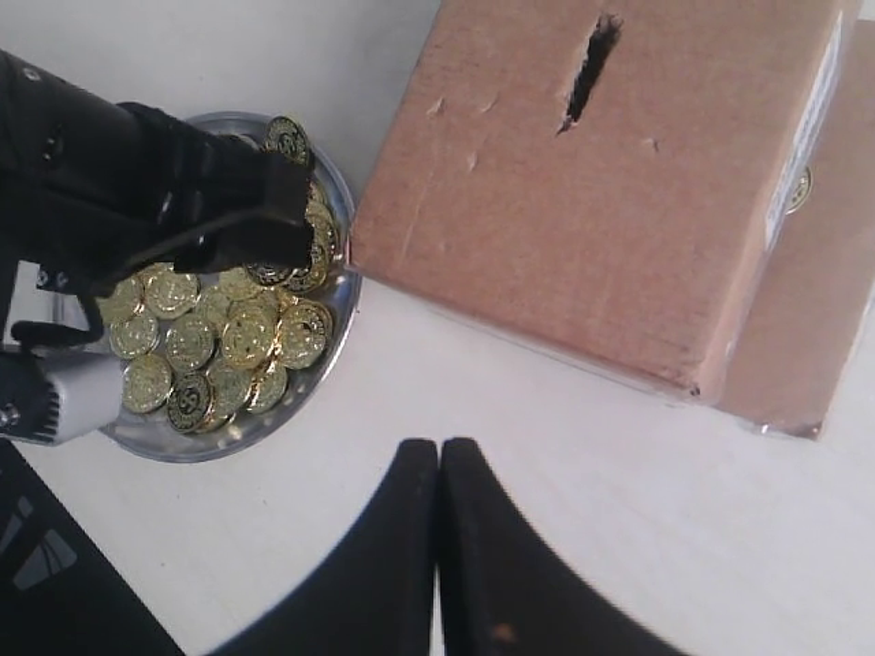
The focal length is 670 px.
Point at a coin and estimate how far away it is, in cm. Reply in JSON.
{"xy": [146, 375], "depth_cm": 39.9}
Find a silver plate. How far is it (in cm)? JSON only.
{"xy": [146, 436], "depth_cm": 39.0}
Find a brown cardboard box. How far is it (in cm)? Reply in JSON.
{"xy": [609, 239], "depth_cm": 22.5}
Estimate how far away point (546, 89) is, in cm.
24.3
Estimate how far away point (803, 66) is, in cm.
21.9
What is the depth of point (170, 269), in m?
0.41
